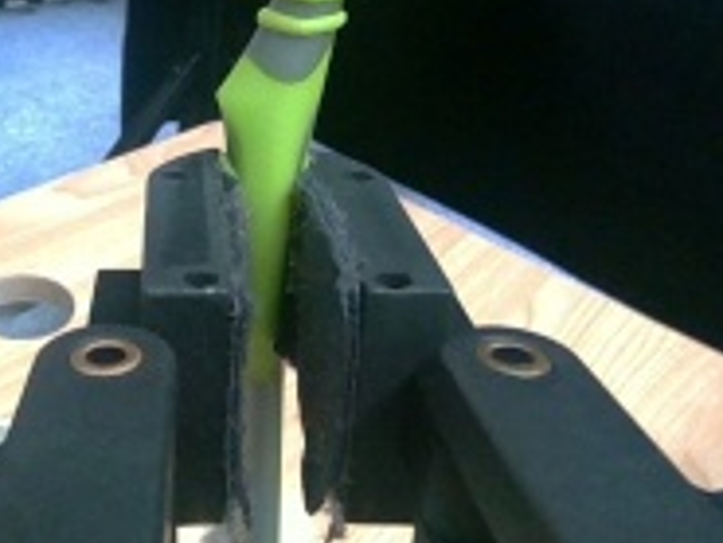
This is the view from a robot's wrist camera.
**Question:** ok so the green toothbrush at (283, 103) and the spot at pixel (205, 60), which one is further away from the camera in this shot
**Answer:** the spot at pixel (205, 60)

**Question:** distance from the spot at pixel (560, 283) to the green toothbrush at (283, 103)?
**Answer:** about 426 mm

**Question:** is the camera less than 200 mm away from the spot at pixel (447, 517)
(Y/N)
**Answer:** Y

**Question:** what's the real distance the spot at pixel (447, 517) to the spot at pixel (384, 361)
**Answer:** about 14 mm

**Question:** In terms of distance to the camera, which is greater: the spot at pixel (560, 283) or the spot at pixel (494, 380)?
**Answer:** the spot at pixel (560, 283)

